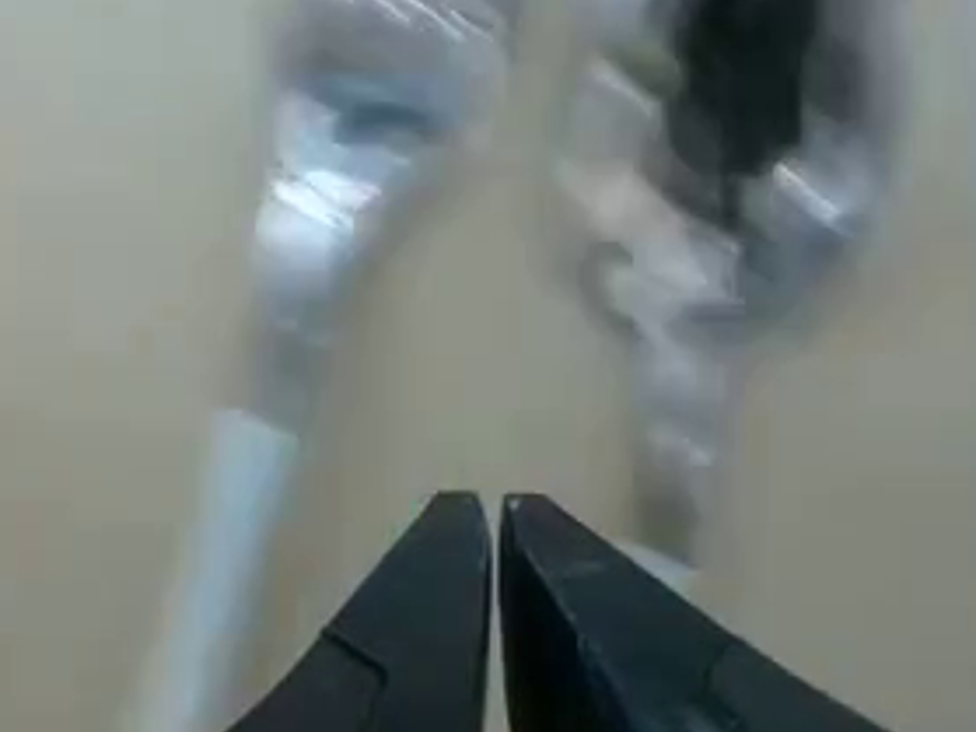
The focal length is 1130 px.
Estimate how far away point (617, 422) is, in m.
0.14
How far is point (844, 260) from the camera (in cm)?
14.3
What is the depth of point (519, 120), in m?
0.15
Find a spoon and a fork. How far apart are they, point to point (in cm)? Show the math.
Spoon: at (725, 19), depth ≈ 14.4 cm
Fork: at (344, 89), depth ≈ 14.5 cm
Offset across the image ≈ 5.0 cm
Depth offset = 14.5 - 14.4 = 0.1 cm
Distance = sqrt(offset across the image^2 + depth offset^2) = sqrt(5.0^2 + 0.1^2) = 5.0 cm
